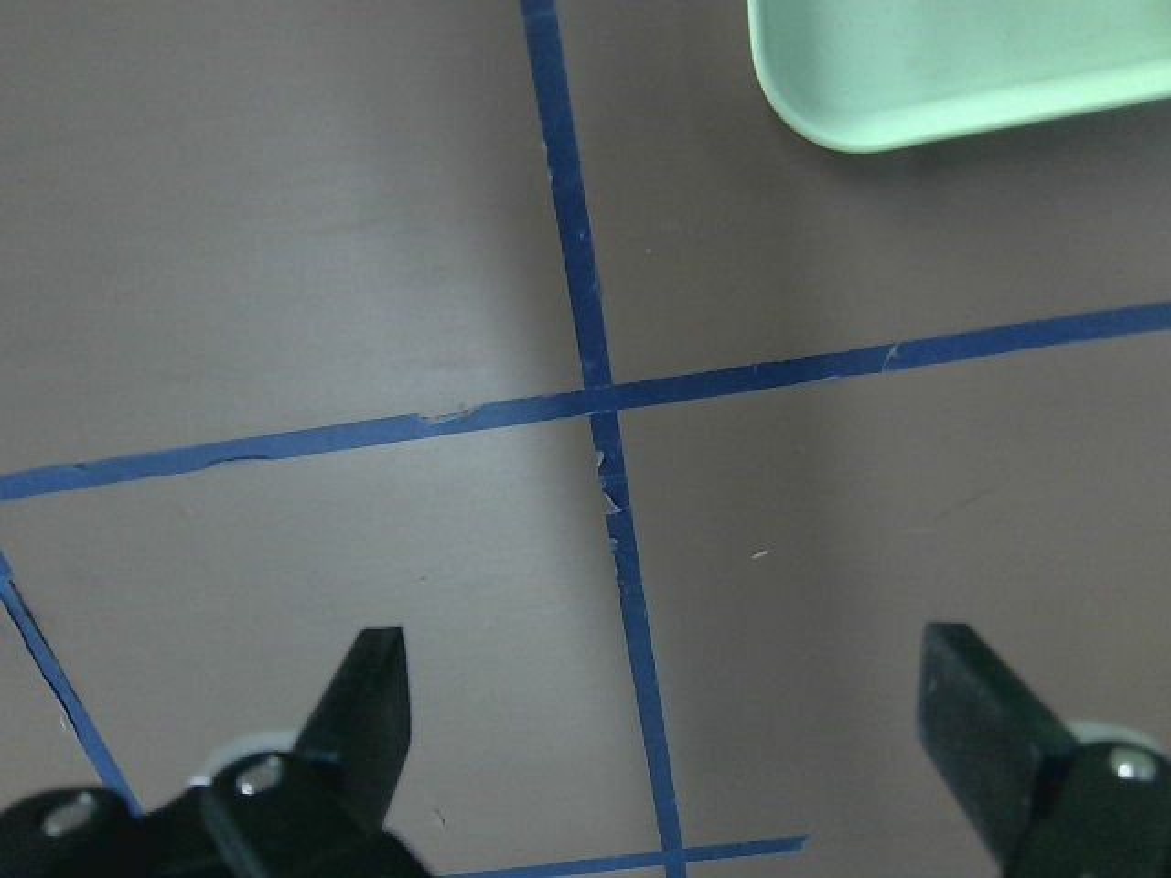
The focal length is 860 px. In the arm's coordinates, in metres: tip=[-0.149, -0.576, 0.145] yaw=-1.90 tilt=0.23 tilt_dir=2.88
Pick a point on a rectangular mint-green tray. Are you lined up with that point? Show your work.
Rectangular mint-green tray: at (864, 74)
Going straight down, the gripper lands at: (634, 367)
Error right in the picture ≈ 0.068 m
Error up in the picture ≈ 0.091 m
Picture right, in the arm's axes = (cos(yaw), sin(yaw)) = (cos(-1.90), sin(-1.90)) = (-0.323, -0.946)
Picture up, in the arm's axes = (-sin(yaw), cos(yaw)) = (0.946, -0.323)
Move = error right × picture right + error up × picture up = 0.068 × (-0.323, -0.946) + 0.091 × (0.946, -0.323) = (0.064, -0.094) m
New position = tip + move = (-0.149, -0.576) + (0.064, -0.094) = (-0.085, -0.670) m
Distance to move = √(0.064² + (-0.094)²) = 0.114 m
Lined up (within 0.02 m)? 0.114 ≥ 0.02, so no
